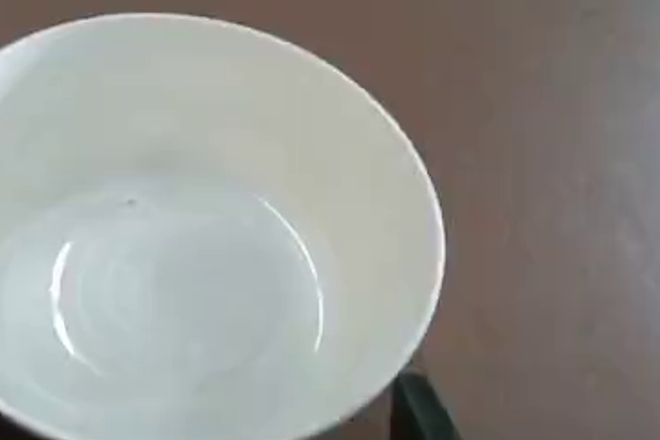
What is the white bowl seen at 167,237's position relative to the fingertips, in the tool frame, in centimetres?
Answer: Left: 1 cm; up: 2 cm; forward: 5 cm.
